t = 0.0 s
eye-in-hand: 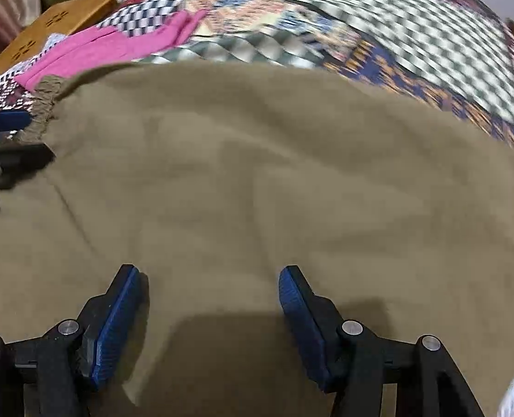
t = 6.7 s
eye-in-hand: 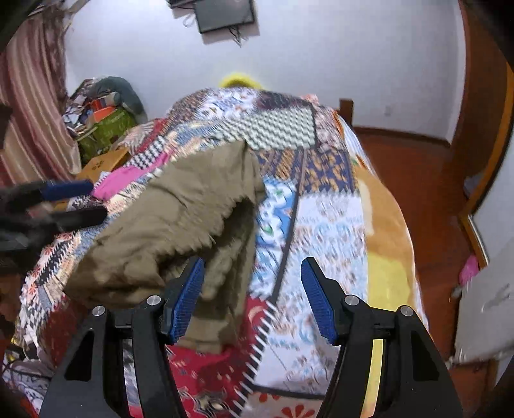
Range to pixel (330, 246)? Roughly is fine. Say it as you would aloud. twenty-three centimetres
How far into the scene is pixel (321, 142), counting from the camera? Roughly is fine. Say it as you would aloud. thirty-nine centimetres
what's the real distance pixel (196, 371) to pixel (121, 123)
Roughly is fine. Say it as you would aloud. one hundred eighty-seven centimetres
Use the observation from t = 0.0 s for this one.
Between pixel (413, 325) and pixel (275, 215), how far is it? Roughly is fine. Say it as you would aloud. eight centimetres
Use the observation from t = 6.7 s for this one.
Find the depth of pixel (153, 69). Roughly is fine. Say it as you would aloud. one hundred eighteen centimetres
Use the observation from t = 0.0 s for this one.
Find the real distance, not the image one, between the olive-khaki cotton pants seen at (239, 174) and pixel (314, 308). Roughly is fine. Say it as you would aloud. seven centimetres
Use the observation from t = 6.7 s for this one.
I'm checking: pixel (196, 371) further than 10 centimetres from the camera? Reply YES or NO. YES
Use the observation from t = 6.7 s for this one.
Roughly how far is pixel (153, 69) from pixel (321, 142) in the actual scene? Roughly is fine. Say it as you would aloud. one hundred sixty-two centimetres
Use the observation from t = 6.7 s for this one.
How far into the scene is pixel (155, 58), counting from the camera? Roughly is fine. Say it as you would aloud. one hundred ten centimetres
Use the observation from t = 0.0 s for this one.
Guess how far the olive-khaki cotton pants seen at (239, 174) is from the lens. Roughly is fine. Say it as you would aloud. thirteen centimetres
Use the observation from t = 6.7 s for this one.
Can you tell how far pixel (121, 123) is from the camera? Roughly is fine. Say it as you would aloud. one hundred thirty-four centimetres
